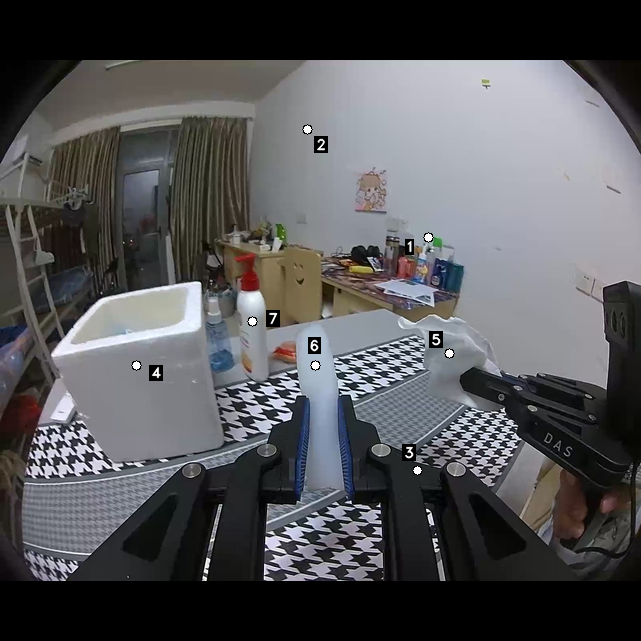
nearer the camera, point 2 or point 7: point 7
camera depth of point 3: 6.5 cm
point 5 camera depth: 15.1 cm
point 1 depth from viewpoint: 120.8 cm
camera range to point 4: 17.4 cm
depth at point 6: 14.4 cm
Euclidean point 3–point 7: 31.5 cm
